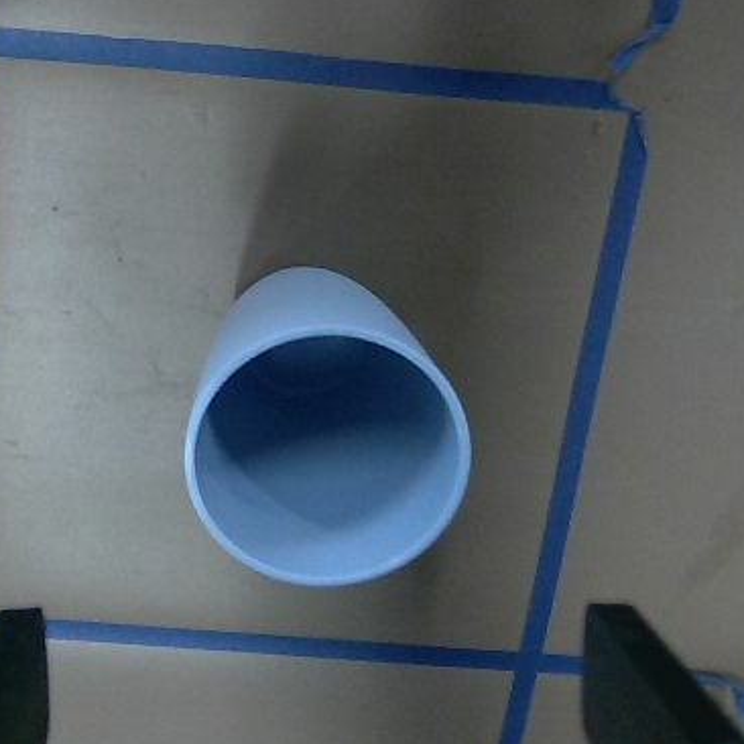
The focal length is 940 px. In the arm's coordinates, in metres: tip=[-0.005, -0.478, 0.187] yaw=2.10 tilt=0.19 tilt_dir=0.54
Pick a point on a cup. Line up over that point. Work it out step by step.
Cup: at (330, 448)
Where the gripper would land: (279, 284)
Gap right in the picture ≈ 0.017 m
Gap up in the picture ≈ -0.052 m
Picture right, in the arm's axes = (cos(yaw), sin(yaw)) = (cos(2.10), sin(2.10)) = (-0.505, 0.863)
Picture up, in the arm's axes = (-sin(yaw), cos(yaw)) = (-0.863, -0.505)
Move = gap right * picture right + gap up * picture up = 0.017 * (-0.505, 0.863) + (-0.052) * (-0.863, -0.505) = (0.036, 0.041) m
Goal = tip + move = (-0.005, -0.478) + (0.036, 0.041) = (0.031, -0.437) m
Distance to move = sqrt(0.036^2 + 0.041^2) = 0.055 m
Lined up before moving (within 0.02 m)? 0.055 >= 0.02, so no
